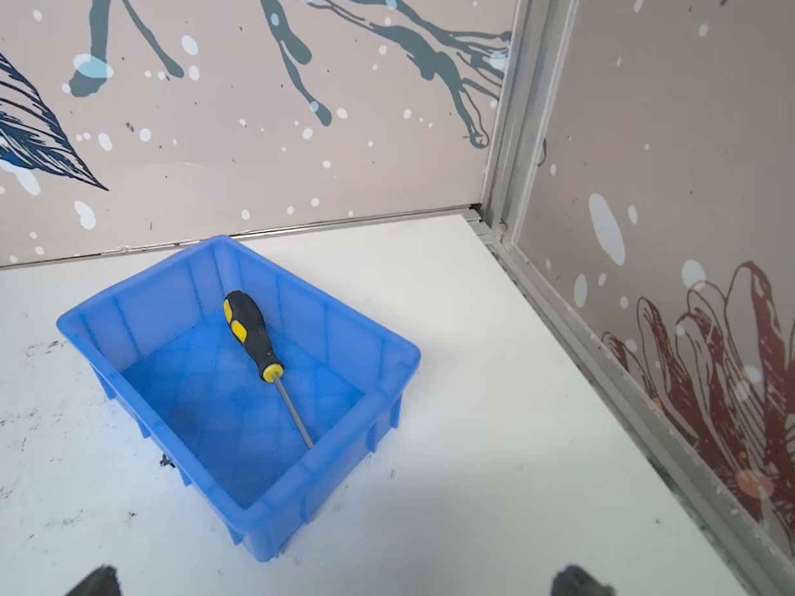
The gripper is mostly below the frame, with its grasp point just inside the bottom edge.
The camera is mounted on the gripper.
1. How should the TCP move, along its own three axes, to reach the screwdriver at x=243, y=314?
left by 6.8 centimeters, then down by 4.4 centimeters, then forward by 23.9 centimeters
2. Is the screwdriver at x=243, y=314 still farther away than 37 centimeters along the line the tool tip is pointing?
no
